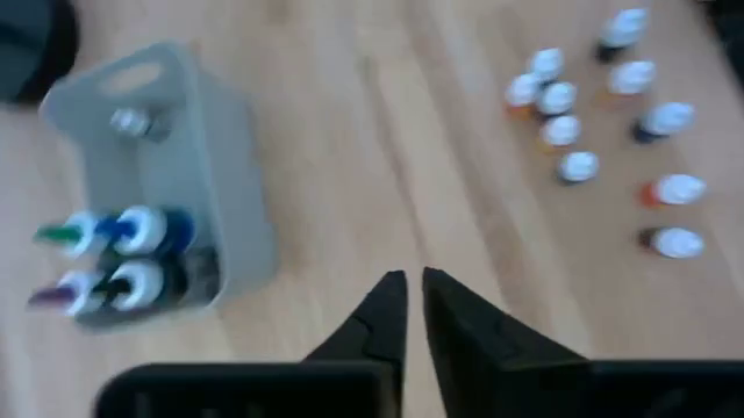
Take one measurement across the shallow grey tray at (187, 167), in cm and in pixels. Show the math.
Physical span ≈ 19.2 cm
Opposite edges: (119, 61), (237, 294)
Span in the image = √((237 − 119)² + (294 − 61)²) = 261 px
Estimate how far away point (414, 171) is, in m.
0.297
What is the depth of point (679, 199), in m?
0.223
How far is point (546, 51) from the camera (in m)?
0.235
